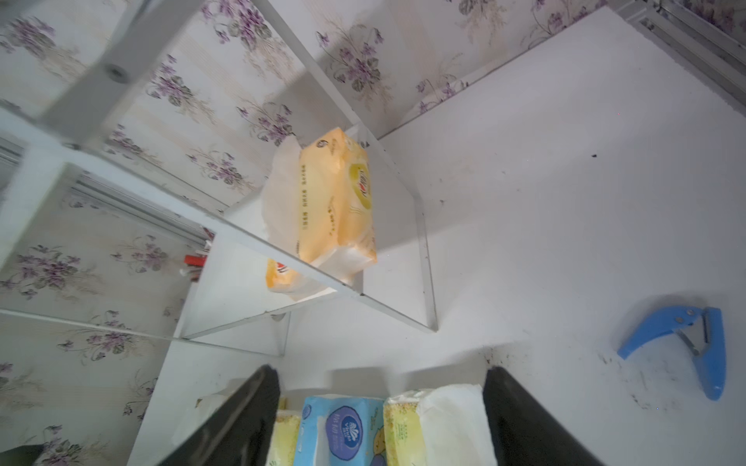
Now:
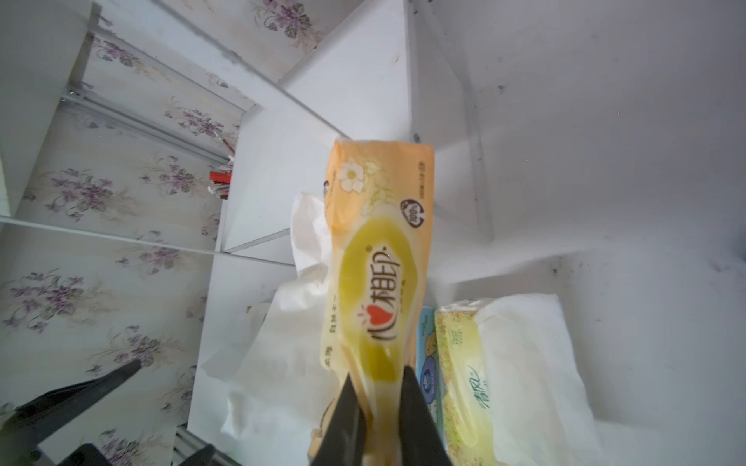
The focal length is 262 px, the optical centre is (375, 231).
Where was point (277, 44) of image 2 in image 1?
[266, 150]
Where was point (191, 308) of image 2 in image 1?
[132, 403]
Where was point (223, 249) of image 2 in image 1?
[182, 335]
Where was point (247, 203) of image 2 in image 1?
[215, 290]
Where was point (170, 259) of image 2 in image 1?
[121, 343]
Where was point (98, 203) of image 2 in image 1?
[58, 280]
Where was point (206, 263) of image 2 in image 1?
[162, 349]
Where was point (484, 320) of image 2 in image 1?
[425, 412]
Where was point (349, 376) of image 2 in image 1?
moved
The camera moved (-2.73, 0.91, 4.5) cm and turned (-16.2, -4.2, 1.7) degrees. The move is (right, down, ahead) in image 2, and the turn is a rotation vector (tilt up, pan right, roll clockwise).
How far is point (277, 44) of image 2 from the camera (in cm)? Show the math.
Same point in image 1: (266, 150)
Lens distortion: small, but non-square pixels can throw off triangulation
Estimated depth ≈ 55.7 cm
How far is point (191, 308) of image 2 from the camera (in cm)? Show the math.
Same point in image 1: (132, 403)
Lens distortion: small, but non-square pixels can throw off triangulation
Estimated depth ≈ 75.9 cm
